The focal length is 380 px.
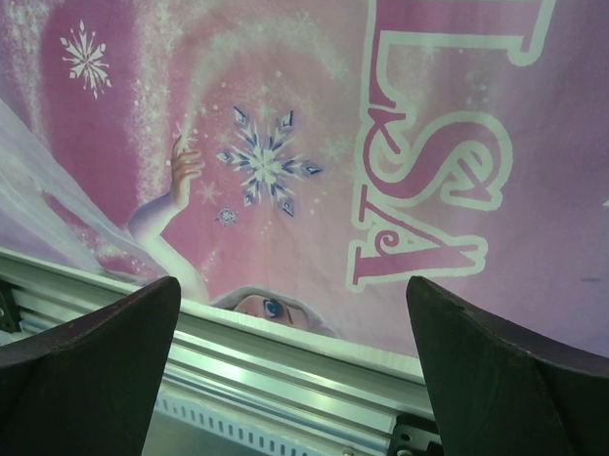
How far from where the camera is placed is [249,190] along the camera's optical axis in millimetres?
240

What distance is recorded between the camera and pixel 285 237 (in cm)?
24.7

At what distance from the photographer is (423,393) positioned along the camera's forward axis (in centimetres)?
28.1

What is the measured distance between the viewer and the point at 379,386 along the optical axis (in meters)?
0.290

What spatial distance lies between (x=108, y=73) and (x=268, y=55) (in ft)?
0.362

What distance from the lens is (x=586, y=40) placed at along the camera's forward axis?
154mm

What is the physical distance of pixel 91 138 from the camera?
0.872 ft

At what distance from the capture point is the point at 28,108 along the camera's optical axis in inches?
10.76

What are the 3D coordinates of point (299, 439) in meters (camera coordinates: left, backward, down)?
(0.004, -0.341, 0.191)

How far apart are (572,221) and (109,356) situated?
0.674 ft

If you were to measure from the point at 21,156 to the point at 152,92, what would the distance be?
0.497ft

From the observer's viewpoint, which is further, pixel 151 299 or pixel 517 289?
pixel 517 289

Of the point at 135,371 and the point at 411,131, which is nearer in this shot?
the point at 135,371

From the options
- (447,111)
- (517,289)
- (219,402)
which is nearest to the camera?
(447,111)

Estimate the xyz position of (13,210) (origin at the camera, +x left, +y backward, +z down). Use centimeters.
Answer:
(25.7, -33.2, -1.6)

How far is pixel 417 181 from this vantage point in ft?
0.666

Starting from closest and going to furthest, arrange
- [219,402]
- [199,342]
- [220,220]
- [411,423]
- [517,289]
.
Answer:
[517,289], [220,220], [411,423], [199,342], [219,402]

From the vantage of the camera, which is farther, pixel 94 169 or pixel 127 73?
pixel 94 169

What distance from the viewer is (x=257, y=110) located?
0.212m

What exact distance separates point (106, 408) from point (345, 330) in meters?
0.191

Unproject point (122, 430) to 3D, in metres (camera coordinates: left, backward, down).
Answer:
(0.048, -0.100, 0.054)

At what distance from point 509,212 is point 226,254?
0.179 m

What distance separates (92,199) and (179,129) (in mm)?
111
